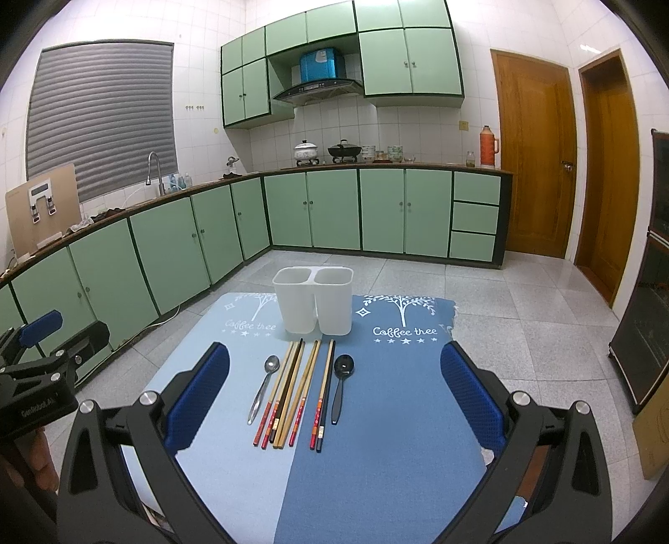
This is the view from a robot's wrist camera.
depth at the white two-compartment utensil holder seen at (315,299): 49 centimetres
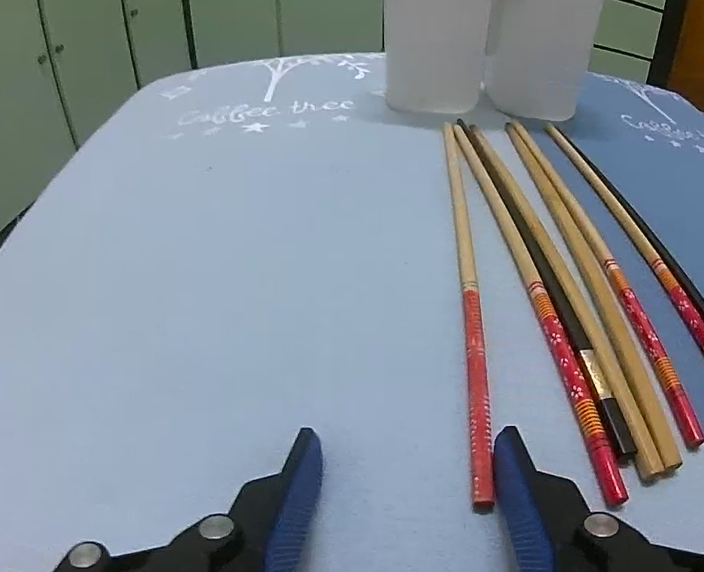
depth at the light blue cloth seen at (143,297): 18 centimetres
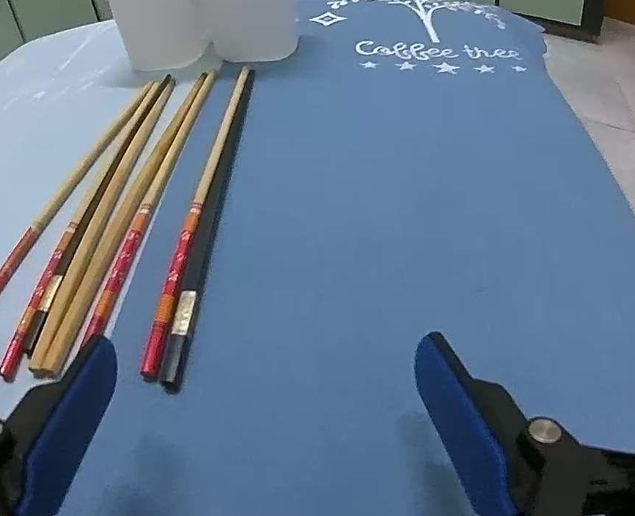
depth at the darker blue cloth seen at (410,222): 20 centimetres
